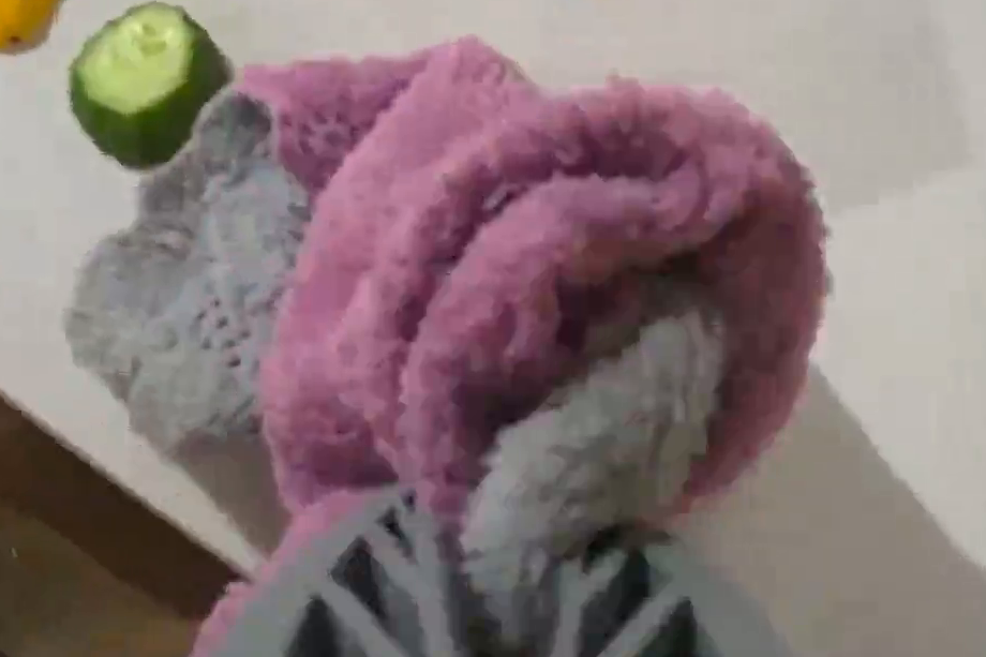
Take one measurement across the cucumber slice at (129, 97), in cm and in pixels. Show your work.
Actual span ≈ 2.6 cm
Edges: (90, 138), (201, 26)
Span in pixels = √((201 − 90)² + (138 − 26)²) = 158 px
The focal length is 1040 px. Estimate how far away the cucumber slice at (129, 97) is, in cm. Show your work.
Depth = focal length × actual span / span in pixels = 1040 × 2.6 / 158 = 17.1 cm
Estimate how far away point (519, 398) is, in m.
0.10
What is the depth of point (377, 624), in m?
0.09
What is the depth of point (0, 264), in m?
0.16
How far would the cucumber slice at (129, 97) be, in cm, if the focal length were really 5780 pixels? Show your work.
Depth = focal length × actual span / span in pixels = 5780 × 2.6 / 158 = 95.1 cm
